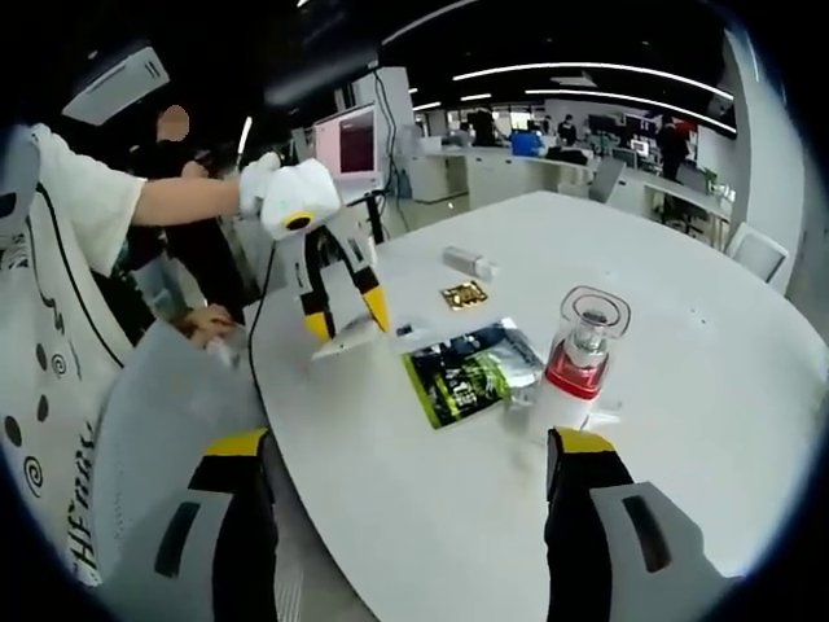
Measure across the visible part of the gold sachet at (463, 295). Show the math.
Physical span ≈ 6.4 cm
Edges: (445, 301), (482, 290)
Span in pixels = √((482 − 445)² + (301 − 290)²) = 39 px
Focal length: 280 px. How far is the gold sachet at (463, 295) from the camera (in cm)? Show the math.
Distance = focal length × physical span / span in pixels = 280 × 6.4 / 39 = 45.9 cm
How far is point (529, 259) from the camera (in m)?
0.509
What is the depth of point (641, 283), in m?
0.387
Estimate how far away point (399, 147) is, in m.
3.426
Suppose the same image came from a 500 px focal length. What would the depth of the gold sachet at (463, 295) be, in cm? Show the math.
Distance = focal length × physical span / span in pixels = 500 × 6.4 / 39 = 82.1 cm
